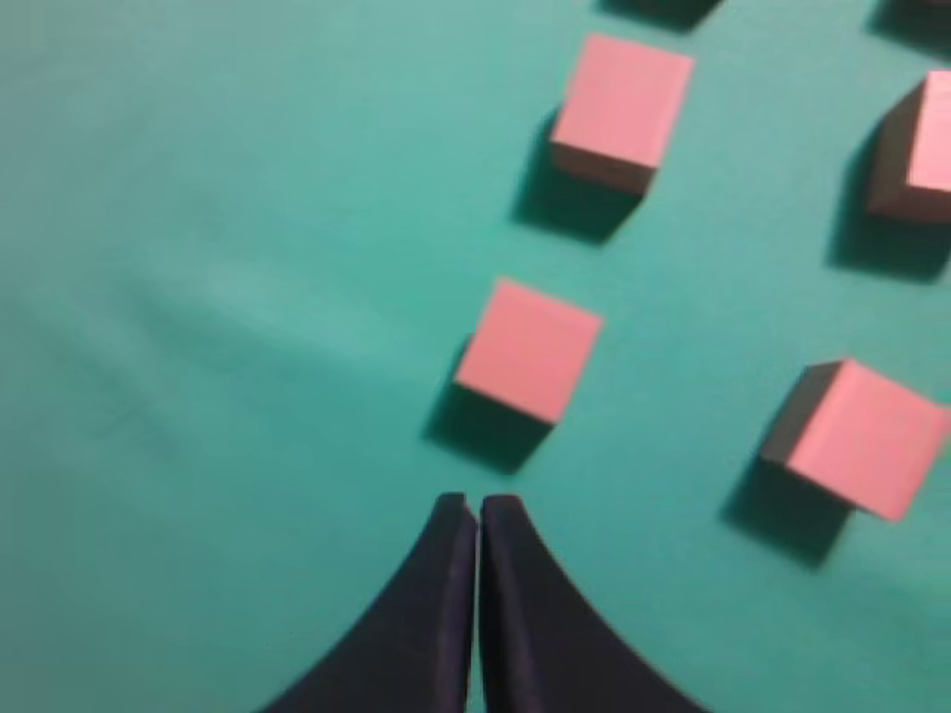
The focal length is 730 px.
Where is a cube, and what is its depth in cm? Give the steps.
Position in the image: (529, 348)
Edges: (505, 405), (552, 298)
Size in pixels = √((552 - 505)² + (405 - 298)²) = 117 px
Physical size ≈ 3.2 cm
Depth = focal length × physical size / size in pixels = 730 × 3.2 / 117 = 20.0 cm
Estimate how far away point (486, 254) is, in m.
0.225
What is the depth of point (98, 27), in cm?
24.2
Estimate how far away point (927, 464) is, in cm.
18.2
